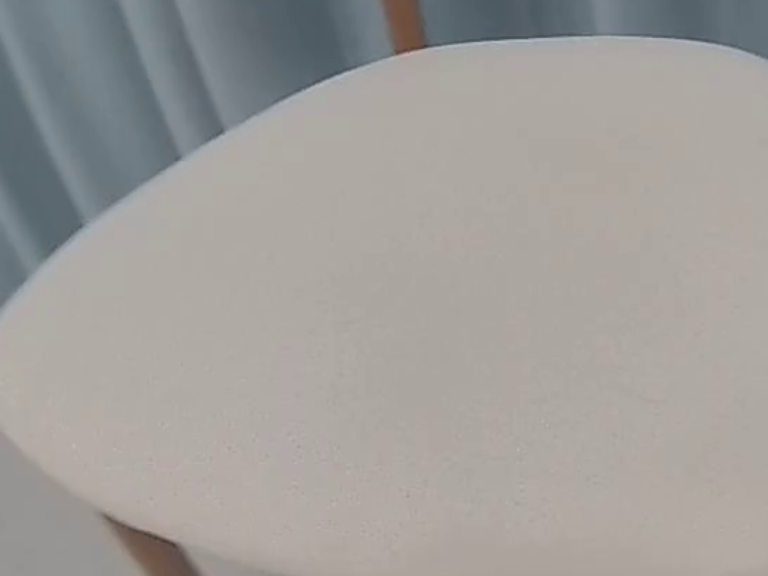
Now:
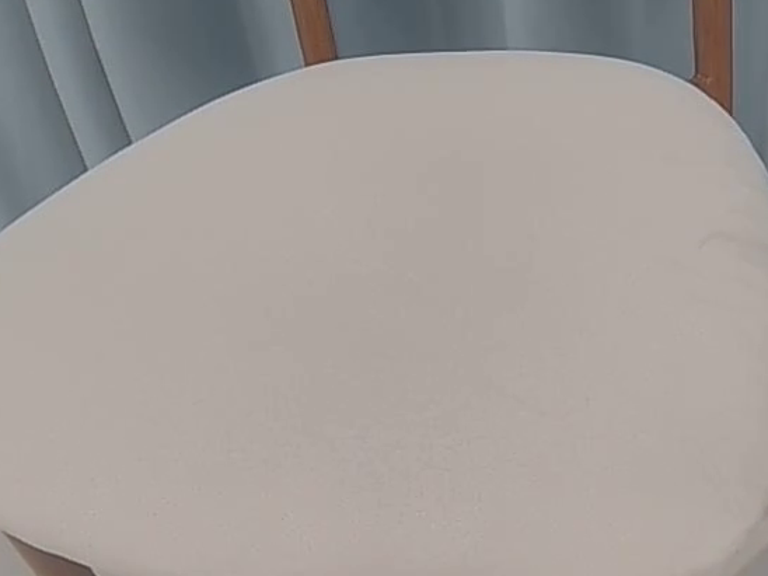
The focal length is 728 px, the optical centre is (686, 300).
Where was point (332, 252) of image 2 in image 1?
[426, 236]
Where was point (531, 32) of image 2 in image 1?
[620, 17]
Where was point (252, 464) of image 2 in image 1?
[347, 445]
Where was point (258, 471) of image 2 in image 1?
[353, 452]
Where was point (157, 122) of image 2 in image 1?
[249, 111]
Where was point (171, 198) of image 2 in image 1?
[265, 183]
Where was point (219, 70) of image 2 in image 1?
[309, 59]
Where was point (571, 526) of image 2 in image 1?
[666, 513]
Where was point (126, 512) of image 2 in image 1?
[221, 490]
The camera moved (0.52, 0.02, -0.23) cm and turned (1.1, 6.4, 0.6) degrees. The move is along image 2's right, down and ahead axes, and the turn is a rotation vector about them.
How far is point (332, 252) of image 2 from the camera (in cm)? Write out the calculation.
Match in image 1: (426, 236)
Lens distortion: too large to triangulate
Depth by eye ≈ 28.6 cm
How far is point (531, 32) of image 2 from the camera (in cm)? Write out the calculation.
Match in image 1: (620, 17)
Lens distortion: too large to triangulate
Depth by eye ≈ 57.4 cm
